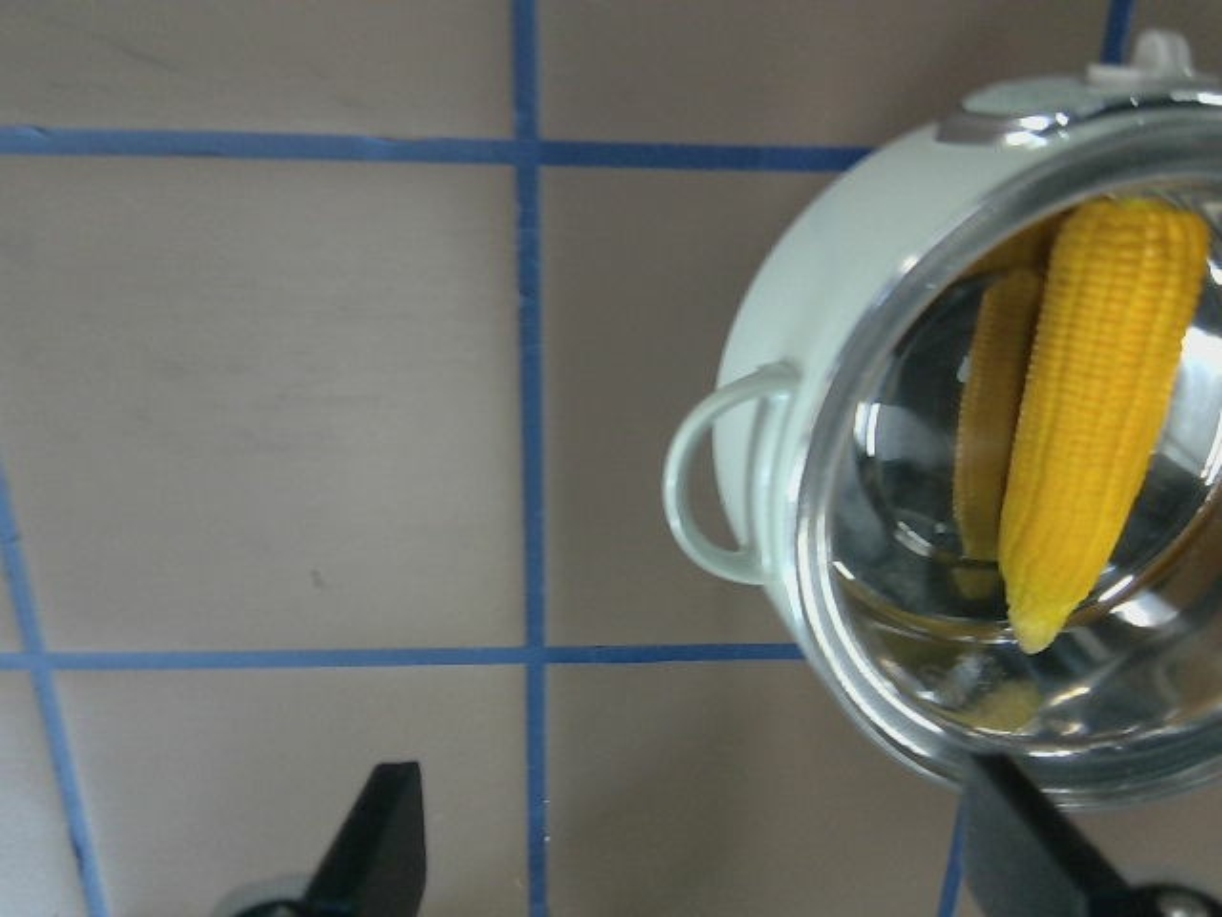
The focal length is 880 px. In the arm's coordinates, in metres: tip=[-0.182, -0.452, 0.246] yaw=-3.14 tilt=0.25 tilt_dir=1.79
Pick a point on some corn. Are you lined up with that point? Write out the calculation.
Corn: pixel (1127, 268)
Where the gripper would land: (612, 400)
Error right in the image ≈ 0.163 m
Error up in the image ≈ 0.070 m
Image right, in the arm's axes = (cos(yaw), sin(yaw)) = (cos(-3.14), sin(-3.14)) = (-1.000, -0.002)
Image up, in the arm's axes = (-sin(yaw), cos(yaw)) = (0.002, -1.000)
Move = error right · image right + error up · image up = 0.163 · (-1.000, -0.002) + 0.070 · (0.002, -1.000) = (-0.163, -0.070) m
New position = tip + move = (-0.182, -0.452) + (-0.163, -0.070) = (-0.345, -0.522) m
Distance to move = √((-0.163)² + (-0.070)²) = 0.177 m
Lined up (within 0.02 m)? 0.177 ≥ 0.02, so no
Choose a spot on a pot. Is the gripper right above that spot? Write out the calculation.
Pot: pixel (829, 421)
Where the gripper would land: (612, 400)
Error right in the image ≈ 0.059 m
Error up in the image ≈ 0.029 m, ignoring height (the point only appears below the landing spot because of the viewpoint)
Image right, in the arm's axes = (cos(yaw), sin(yaw)) = (cos(-3.14), sin(-3.14)) = (-1.000, -0.002)
Image up, in the arm's axes = (-sin(yaw), cos(yaw)) = (0.002, -1.000)
Move = error right · image right + error up · image up = 0.059 · (-1.000, -0.002) + 0.029 · (0.002, -1.000) = (-0.059, -0.029) m
New position = tip + move = (-0.182, -0.452) + (-0.059, -0.029) = (-0.241, -0.481) m
Distance to move = √((-0.059)² + (-0.029)²) = 0.066 m
Lined up (within 0.02 m)? 0.066 ≥ 0.02, so no
